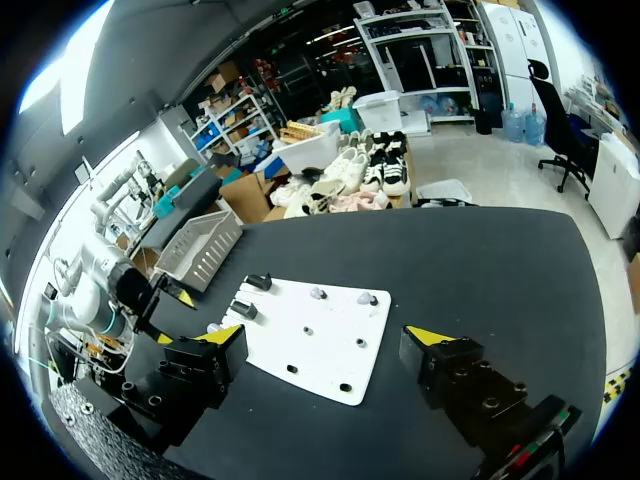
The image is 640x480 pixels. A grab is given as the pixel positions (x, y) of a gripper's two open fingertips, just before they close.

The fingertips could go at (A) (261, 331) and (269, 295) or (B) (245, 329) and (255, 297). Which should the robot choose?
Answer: B

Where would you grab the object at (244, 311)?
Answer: [[242, 329], [254, 296]]

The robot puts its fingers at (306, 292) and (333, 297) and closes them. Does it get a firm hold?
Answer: Yes

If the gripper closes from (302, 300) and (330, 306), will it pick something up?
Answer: No

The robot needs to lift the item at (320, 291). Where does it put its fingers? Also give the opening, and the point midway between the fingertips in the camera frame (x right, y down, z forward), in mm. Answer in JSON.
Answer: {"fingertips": [[316, 304], [323, 284]], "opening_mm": 35, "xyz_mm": [-8, 67, 318]}

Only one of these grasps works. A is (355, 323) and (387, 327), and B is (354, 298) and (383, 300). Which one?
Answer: B

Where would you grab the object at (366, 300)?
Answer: [[366, 312], [369, 287]]

